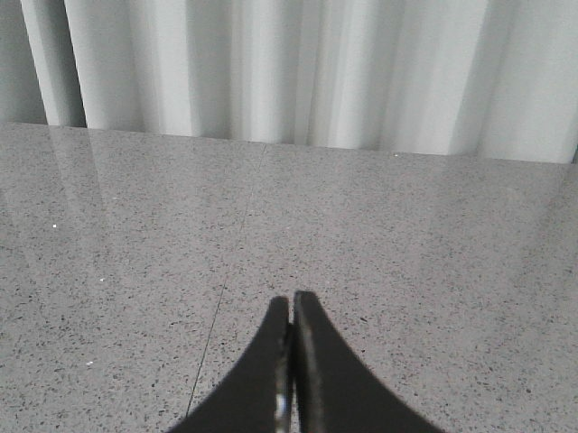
Prompt: Distance from pixel [64, 343] to pixel [125, 178], in m? No need to be exact.
Response: 0.27 m

Prompt: Tell me if pixel [69, 363] is beyond 0.7 m from the camera.
Response: no

Prompt: Work out how far pixel [568, 322] is from the camera's viewpoint. Measure in m. No need to be exact.
Response: 0.39 m

Prompt: Say the depth of pixel [572, 74]. Measure in m. No need to be exact.
Response: 0.62 m

Prompt: Check which of pixel [64, 343] and pixel [207, 403] is farther from the camera.
Response: pixel [64, 343]

